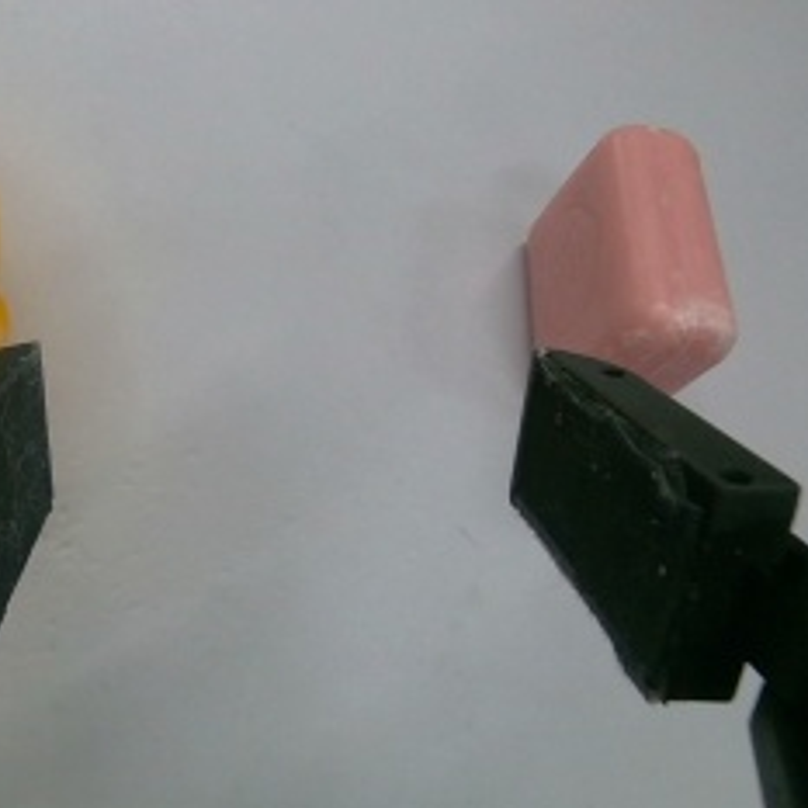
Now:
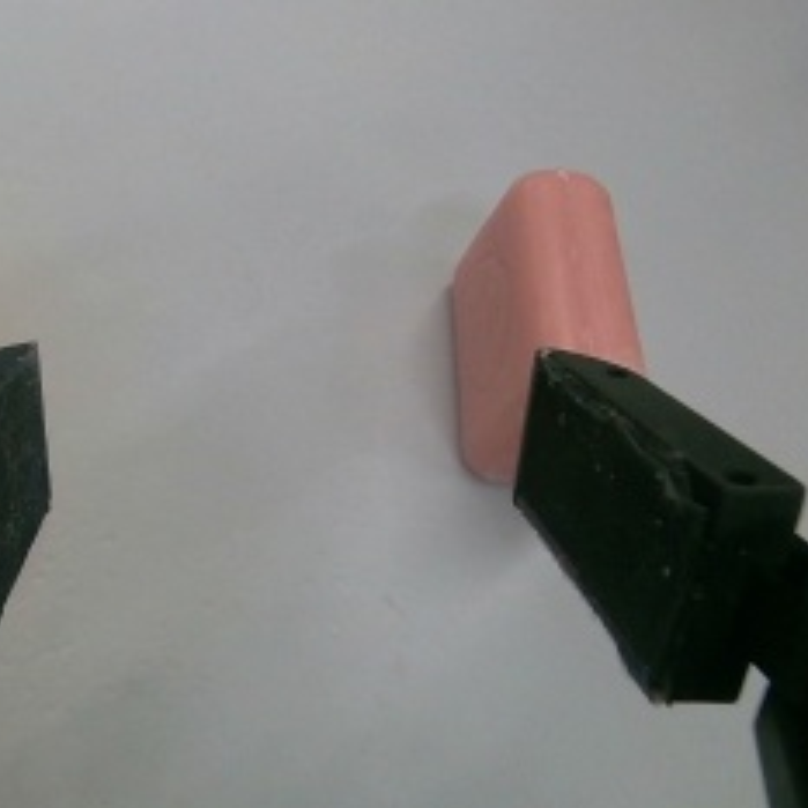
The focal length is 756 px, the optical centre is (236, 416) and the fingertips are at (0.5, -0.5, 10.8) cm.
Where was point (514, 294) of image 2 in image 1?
[601, 240]
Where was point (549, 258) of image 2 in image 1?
[639, 205]
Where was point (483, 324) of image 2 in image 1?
[564, 273]
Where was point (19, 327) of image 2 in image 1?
[112, 256]
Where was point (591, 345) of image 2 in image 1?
[680, 287]
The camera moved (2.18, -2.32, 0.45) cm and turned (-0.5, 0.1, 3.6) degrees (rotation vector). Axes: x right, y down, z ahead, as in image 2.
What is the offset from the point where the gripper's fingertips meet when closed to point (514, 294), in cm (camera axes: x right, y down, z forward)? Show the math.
Match in image 1: (601, 240)
Lens distortion: small
With the camera's turn undone = (601, 240) rotated by (0.5, -0.1, -3.6) degrees = (588, 211)
Shift in y = 211 - 294 = -83 px
Pixels from centre = 211 - 416 = -205 px
Depth = (focal length * move down - pixels from centre * move ahead) / shift = (756 * (-2.32) - (-205) * 0.45) / (-83) = (-1753.92 - (-92.25)) / (-83) = -1661.67 / (-83) = 20.0 cm
Right of the camera = (x - centre x) * depth / focal length = (514 - 236) * 20.0 / 756 = 7.4 cm
Down from the camera = (y - centre y) * depth / focal length = (294 - 416) * 20.0 / 756 = -3.2 cm
From the fingertips = (right, down, depth) - fingertips = (7.4, -3.2, 20.0) - (0.5, -0.5, 10.8) = (6.9, -2.7, 9.2) cm
Between the fingers? no
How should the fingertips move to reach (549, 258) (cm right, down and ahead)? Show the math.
Match in image 1: (639, 205)
Lens distortion: small
With the camera's turn undone = (639, 205) rotated by (0.5, -0.1, -3.6) degrees = (624, 173)
Shift in y = 173 - 258 = -85 px
Pixels from centre = 173 - 416 = -243 px
Depth = (focal length * move down - pixels from centre * move ahead) / shift = (756 * (-2.32) - (-243) * 0.45) / (-85) = (-1753.92 - (-109.35)) / (-85) = -1644.57 / (-85) = 19.3 cm
Right of the camera = (x - centre x) * depth / focal length = (549 - 236) * 19.3 / 756 = 8.0 cm
Down from the camera = (y - centre y) * depth / focal length = (258 - 416) * 19.3 / 756 = -4.0 cm
From the fingertips = (right, down, depth) - fingertips = (8.0, -4.0, 19.3) - (0.5, -0.5, 10.8) = (7.5, -3.5, 8.5) cm
Between the fingers? no
